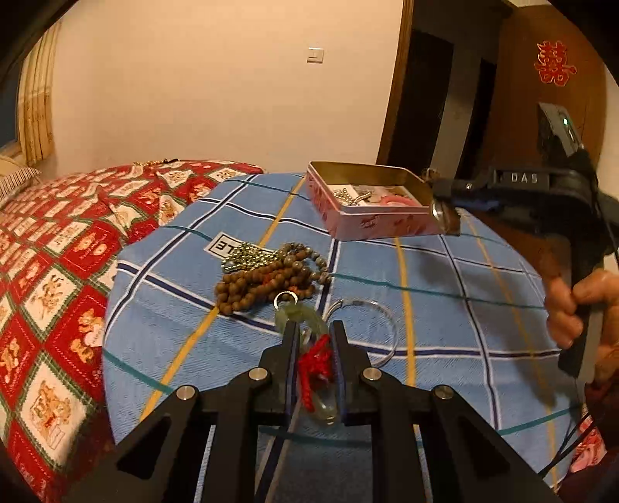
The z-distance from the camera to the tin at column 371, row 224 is 28 centimeters.
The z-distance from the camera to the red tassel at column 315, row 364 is 11 centimeters.
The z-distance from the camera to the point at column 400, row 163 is 266 centimeters.
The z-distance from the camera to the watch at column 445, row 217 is 19 centimeters.
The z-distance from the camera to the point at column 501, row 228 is 108 centimeters.
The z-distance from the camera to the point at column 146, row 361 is 12 centimeters.
